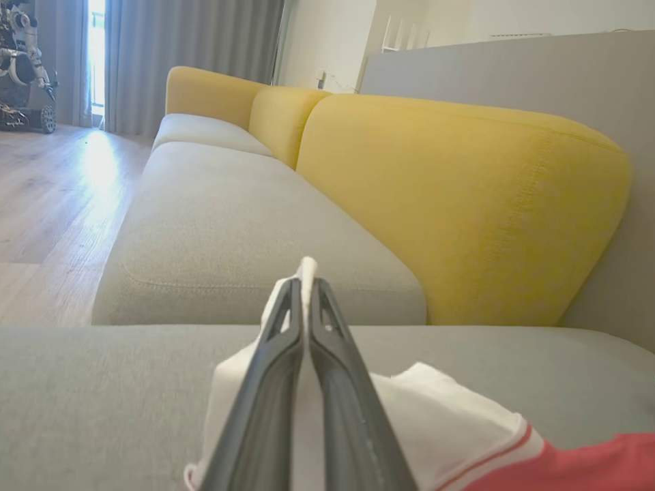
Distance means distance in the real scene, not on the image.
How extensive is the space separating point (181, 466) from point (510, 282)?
0.61 meters

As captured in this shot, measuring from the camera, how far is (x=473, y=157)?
64.9 cm

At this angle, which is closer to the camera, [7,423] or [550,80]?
[7,423]

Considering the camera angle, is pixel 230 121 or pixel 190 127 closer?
pixel 190 127

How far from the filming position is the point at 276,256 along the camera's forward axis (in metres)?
0.56

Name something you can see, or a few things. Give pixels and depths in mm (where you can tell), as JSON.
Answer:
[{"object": "wooden floor", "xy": [85, 163], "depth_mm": 1958}, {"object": "curtained window", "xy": [97, 54]}]

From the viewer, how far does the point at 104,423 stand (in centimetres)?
20.1

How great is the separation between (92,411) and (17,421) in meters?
0.04

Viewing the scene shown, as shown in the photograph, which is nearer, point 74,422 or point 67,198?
point 74,422

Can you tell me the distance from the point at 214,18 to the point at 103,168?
76.50 inches

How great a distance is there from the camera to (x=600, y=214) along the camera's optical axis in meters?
0.63

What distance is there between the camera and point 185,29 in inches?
116.05

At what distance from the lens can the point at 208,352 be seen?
29.3 centimetres

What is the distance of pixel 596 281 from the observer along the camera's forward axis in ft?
2.32

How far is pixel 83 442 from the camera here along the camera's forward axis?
18.5 centimetres

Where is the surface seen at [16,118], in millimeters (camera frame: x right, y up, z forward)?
(-2296, 951, 2262)

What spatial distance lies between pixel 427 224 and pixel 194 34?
10.736ft

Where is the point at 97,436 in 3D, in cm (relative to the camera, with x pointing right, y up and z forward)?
(-14.5, -12.1, 19.1)
